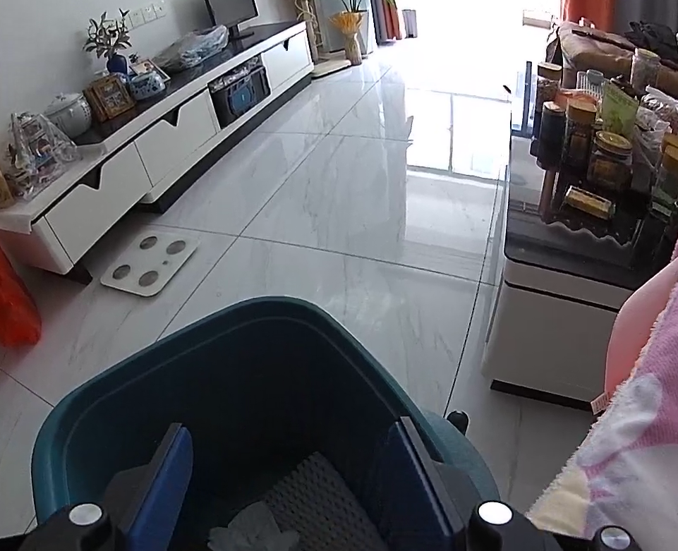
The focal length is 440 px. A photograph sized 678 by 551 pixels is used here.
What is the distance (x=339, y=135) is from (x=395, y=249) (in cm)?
88.6

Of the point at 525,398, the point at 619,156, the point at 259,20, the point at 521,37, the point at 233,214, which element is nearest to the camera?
the point at 619,156

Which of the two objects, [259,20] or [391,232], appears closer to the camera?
[391,232]

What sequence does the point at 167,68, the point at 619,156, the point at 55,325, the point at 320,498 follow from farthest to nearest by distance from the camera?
the point at 167,68
the point at 55,325
the point at 619,156
the point at 320,498

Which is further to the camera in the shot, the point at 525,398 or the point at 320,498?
the point at 525,398

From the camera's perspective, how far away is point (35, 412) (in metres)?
0.972

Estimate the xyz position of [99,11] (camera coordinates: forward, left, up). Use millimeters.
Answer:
(1454, 1001, 1224)

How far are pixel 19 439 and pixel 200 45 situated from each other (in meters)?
1.897

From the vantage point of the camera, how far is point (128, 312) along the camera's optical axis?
1.238 meters

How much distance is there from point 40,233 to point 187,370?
1.193m

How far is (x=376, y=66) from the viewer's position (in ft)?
9.252

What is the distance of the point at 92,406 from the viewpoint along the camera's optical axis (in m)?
0.230

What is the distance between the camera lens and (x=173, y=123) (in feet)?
5.247

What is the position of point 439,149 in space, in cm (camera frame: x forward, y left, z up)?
(184.0, -45.3, 56.0)

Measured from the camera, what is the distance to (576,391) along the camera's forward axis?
2.609 ft

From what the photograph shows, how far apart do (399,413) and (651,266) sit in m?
0.689

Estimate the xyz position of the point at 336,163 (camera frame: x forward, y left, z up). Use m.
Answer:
(1.804, 0.002, 0.477)

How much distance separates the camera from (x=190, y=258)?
4.642ft

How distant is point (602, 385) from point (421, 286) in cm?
60.0

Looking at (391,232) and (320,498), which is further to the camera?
(391,232)

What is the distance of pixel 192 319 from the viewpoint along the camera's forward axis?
119.8 centimetres

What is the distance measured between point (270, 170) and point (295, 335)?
5.394 feet

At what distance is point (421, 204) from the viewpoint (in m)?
1.538
